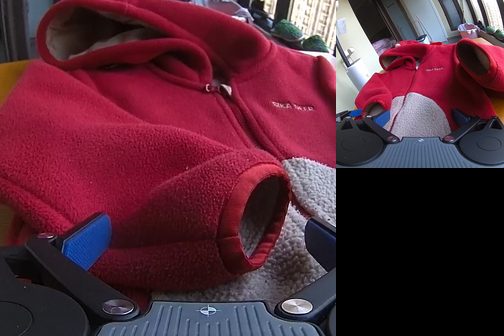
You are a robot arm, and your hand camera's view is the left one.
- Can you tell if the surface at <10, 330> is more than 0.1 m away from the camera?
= no
